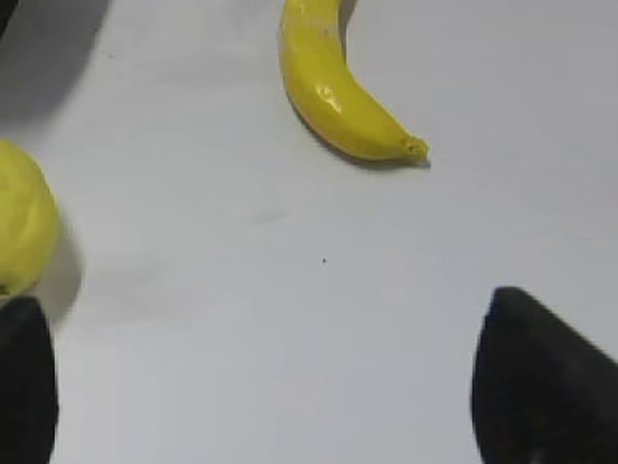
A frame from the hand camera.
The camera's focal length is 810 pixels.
Input: What's the distance between point [67, 391] and point [5, 388], in m?
Output: 0.260
Input: How far does point [67, 391] lie from the point of view of this shot, in m?
Output: 0.346
Input: please estimate depth for point [511, 441]
In m, please.
Output: 0.110
Input: What's the depth to point [564, 413], in m?
Output: 0.093
